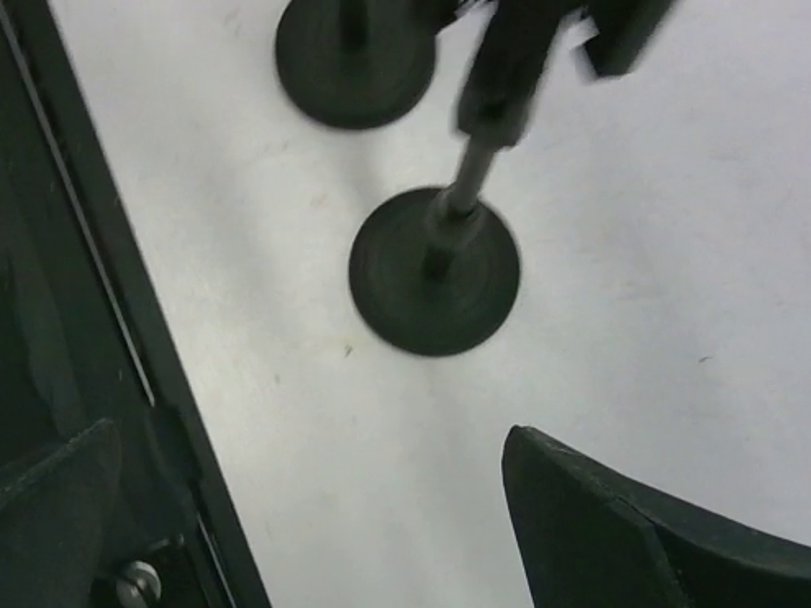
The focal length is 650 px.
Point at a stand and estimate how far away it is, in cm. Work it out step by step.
Pixel: (353, 54)
Opposite edges: (276, 49), (434, 49)
Span in the image = 434 − 276 = 158 px
Real span ≈ 10.5 cm
Distance = focal length × real span ÷ span in the image = 650 × 10.5 ÷ 158 = 43.2 cm
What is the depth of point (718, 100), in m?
0.409
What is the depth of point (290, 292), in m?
0.427
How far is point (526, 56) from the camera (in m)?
0.151
